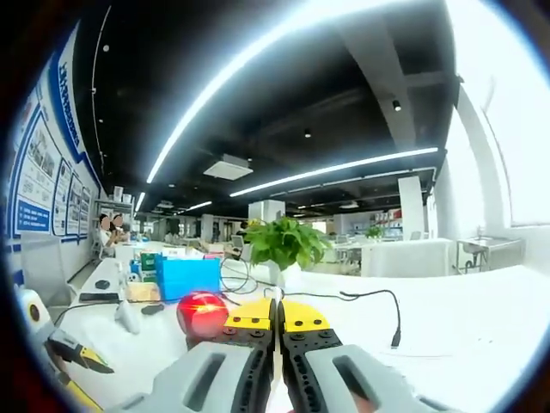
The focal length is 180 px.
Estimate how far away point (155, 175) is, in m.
4.050
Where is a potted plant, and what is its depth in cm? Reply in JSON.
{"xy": [284, 243], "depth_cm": 70.6}
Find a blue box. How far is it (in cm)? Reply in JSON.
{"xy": [186, 277], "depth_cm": 50.2}
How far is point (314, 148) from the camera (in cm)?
339.3
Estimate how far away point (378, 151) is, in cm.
330.6
